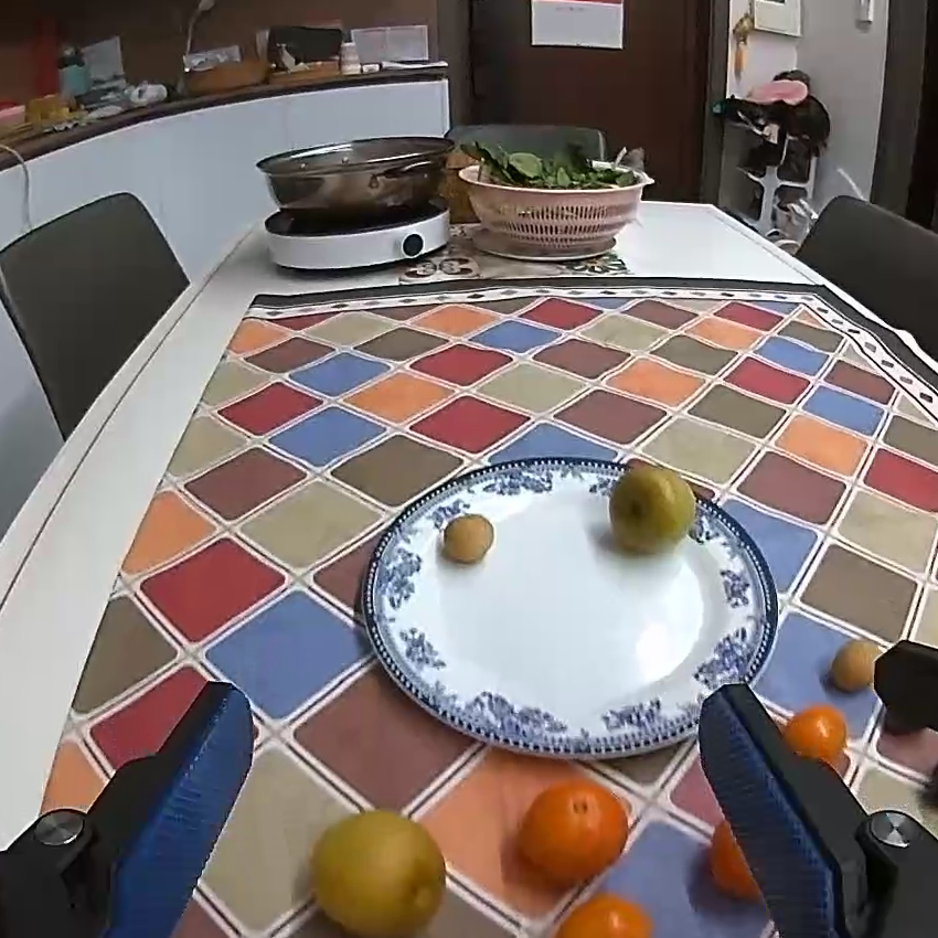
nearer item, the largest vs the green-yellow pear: the largest
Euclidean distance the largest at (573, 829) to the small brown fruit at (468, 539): 7.1 in
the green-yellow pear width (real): 1.9 in
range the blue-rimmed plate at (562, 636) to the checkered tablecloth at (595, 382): 11.2 in
